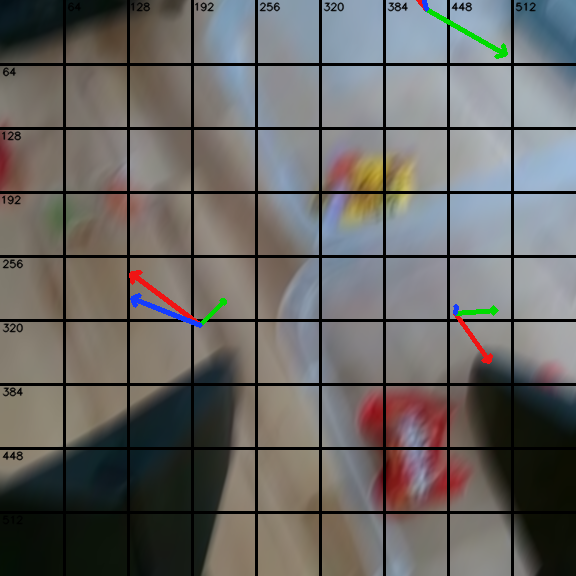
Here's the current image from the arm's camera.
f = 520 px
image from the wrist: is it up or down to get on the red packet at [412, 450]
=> down
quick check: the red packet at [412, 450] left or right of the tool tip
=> right
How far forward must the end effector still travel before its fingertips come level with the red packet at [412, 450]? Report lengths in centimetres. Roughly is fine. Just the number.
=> 19
